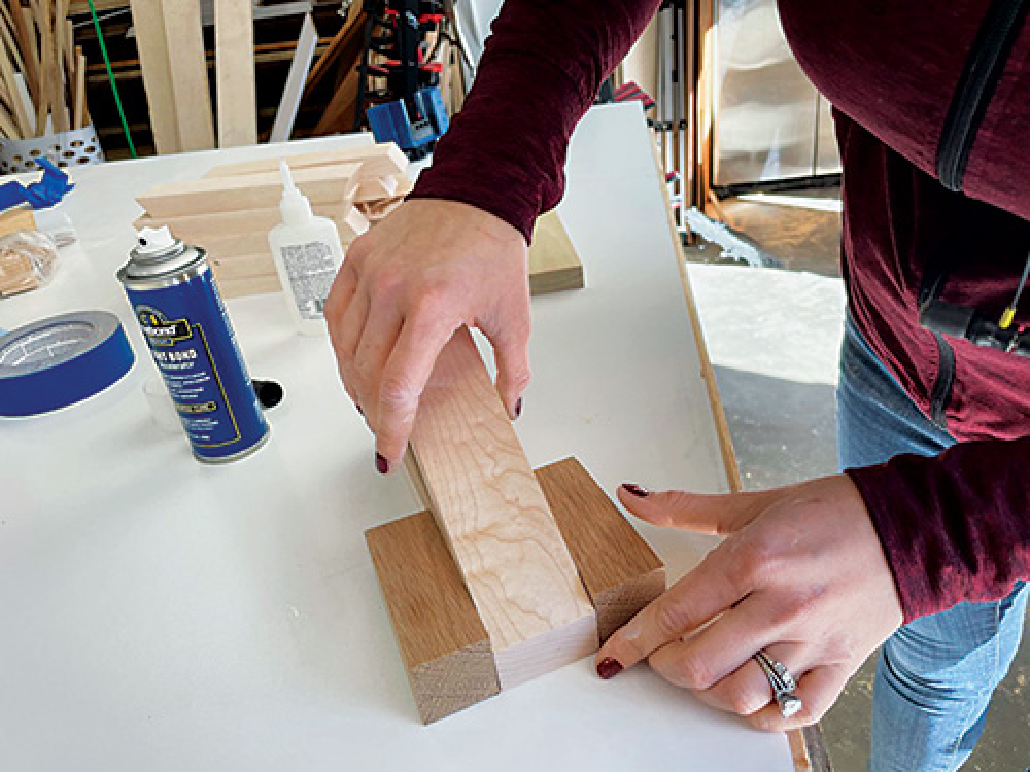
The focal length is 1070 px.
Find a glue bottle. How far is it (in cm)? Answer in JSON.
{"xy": [303, 256], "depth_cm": 74.2}
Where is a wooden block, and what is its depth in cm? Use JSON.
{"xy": [499, 521], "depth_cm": 53.1}
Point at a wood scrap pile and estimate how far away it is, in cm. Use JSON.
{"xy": [256, 211], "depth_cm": 82.4}
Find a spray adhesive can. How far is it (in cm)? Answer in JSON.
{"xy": [194, 346], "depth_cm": 60.9}
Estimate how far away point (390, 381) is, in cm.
53.8
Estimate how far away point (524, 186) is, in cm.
58.3
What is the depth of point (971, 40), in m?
0.458
